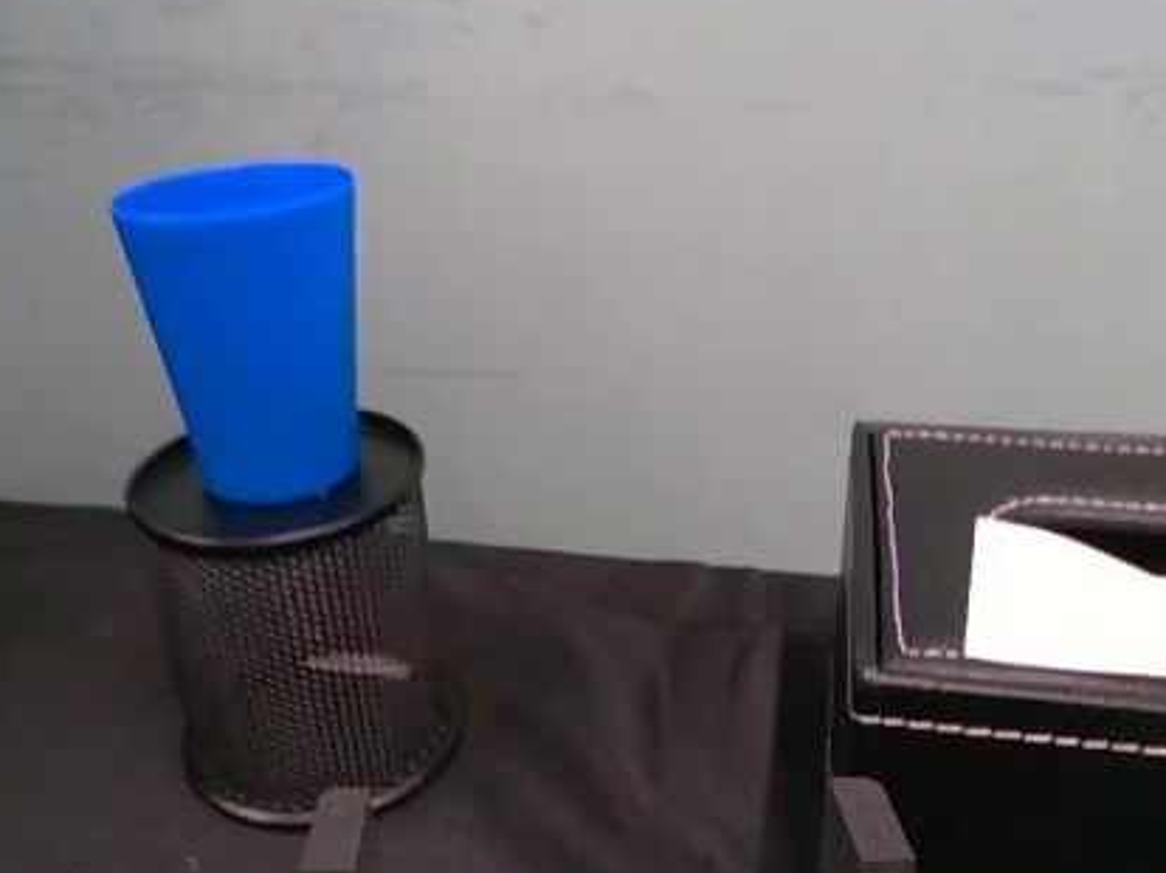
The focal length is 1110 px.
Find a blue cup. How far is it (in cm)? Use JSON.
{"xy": [240, 252], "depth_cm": 26.2}
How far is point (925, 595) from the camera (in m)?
0.244
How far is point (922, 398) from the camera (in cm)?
70.1
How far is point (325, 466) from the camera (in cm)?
30.1
